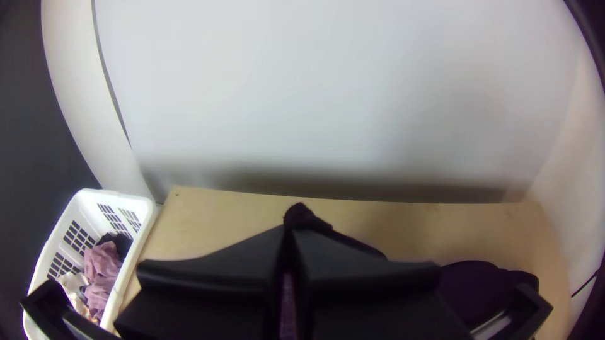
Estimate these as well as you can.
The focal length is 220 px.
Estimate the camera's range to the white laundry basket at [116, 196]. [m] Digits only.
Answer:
0.438
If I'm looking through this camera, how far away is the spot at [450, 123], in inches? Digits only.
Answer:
18.0
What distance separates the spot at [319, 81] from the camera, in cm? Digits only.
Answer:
46.4
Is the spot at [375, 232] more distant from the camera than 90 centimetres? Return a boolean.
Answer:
false
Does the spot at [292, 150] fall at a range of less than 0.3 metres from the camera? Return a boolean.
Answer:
false
